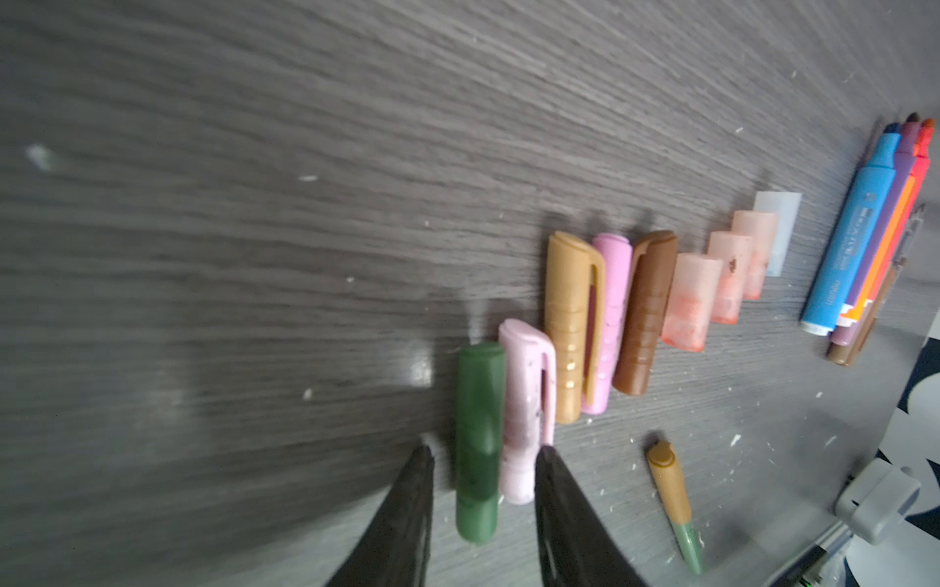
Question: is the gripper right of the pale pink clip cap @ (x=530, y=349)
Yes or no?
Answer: no

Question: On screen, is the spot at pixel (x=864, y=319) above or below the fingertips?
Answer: above

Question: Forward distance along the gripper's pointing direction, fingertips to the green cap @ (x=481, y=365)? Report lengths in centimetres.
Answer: 0.7 centimetres

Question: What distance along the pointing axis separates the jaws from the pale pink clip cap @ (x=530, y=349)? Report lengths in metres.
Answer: 0.013 metres

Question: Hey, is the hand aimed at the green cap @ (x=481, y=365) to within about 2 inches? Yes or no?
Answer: yes

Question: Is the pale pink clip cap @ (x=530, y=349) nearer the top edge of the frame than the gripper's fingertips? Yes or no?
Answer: yes

